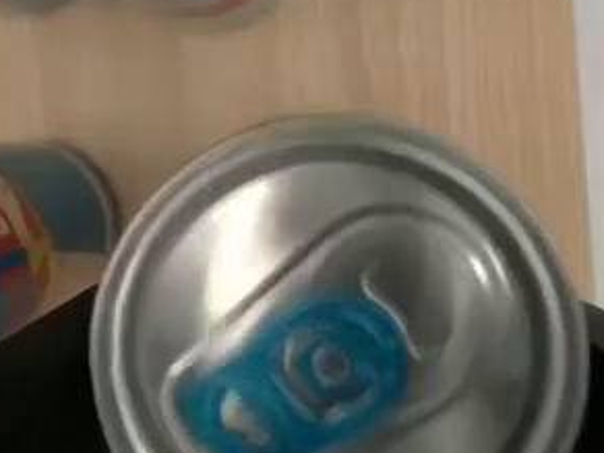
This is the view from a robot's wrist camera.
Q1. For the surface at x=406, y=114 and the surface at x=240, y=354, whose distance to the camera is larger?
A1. Between the surface at x=406, y=114 and the surface at x=240, y=354, the one lying at greater depth is the surface at x=406, y=114.

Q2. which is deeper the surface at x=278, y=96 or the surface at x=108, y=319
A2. For the surface at x=278, y=96 versus the surface at x=108, y=319, the deeper object is the surface at x=278, y=96.

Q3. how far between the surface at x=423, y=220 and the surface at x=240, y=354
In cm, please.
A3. The distance from the surface at x=423, y=220 to the surface at x=240, y=354 is 2.3cm.

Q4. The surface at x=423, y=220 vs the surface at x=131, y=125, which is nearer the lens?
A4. For the surface at x=423, y=220 versus the surface at x=131, y=125, closer to the camera is the surface at x=423, y=220.

